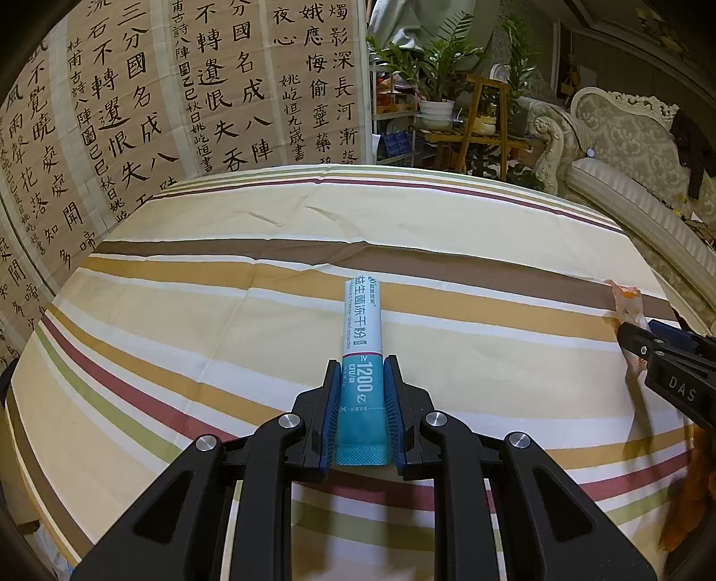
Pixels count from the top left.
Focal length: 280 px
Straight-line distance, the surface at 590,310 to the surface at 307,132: 89 cm.
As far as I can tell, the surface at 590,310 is 16 cm from the camera.
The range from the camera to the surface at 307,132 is 76 cm.
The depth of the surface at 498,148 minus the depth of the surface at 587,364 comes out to 91 cm.
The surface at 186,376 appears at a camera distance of 14 cm.
